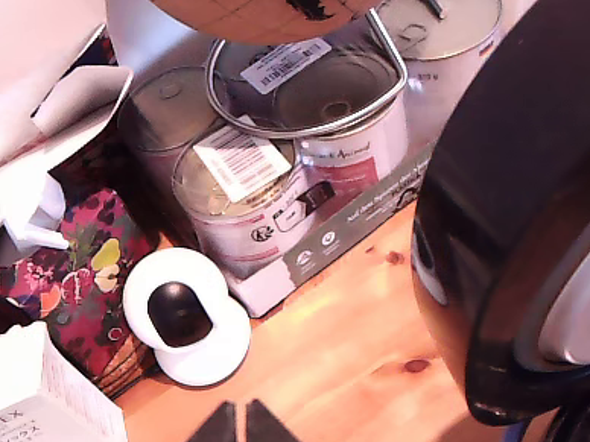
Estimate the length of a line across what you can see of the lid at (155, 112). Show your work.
Physical size ≈ 8.5 cm
Opposite edges: (118, 123), (205, 100)
Size in the image = √((205 - 118)² + (123 - 100)²) = 90 px
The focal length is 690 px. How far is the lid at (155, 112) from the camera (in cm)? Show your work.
Depth = focal length × physical size / size in the image = 690 × 8.5 / 90 = 65.2 cm
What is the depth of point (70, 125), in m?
0.517
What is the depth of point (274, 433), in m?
0.114
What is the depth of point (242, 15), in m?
0.439
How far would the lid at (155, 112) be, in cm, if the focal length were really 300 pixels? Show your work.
Depth = focal length × physical size / size in the image = 300 × 8.5 / 90 = 28.3 cm
